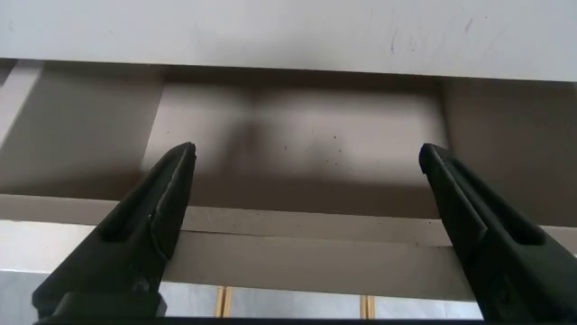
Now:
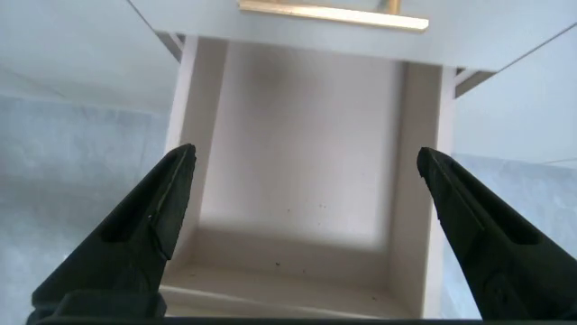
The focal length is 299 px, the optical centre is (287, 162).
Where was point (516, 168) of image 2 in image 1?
out of view
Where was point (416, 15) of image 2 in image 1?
out of view
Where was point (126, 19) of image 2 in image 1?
out of view
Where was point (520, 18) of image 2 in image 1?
out of view
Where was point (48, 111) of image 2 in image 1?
out of view
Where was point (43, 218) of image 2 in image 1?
out of view
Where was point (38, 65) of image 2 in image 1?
out of view
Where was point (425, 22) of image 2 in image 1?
out of view
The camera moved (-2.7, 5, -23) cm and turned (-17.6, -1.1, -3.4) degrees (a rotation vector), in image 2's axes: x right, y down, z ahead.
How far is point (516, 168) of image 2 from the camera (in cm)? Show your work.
Match in image 1: out of view, so can't triangulate
Depth ≈ 84.9 cm
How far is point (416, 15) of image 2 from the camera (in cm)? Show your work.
Match in image 1: out of view, so can't triangulate
Depth ≈ 23.5 cm
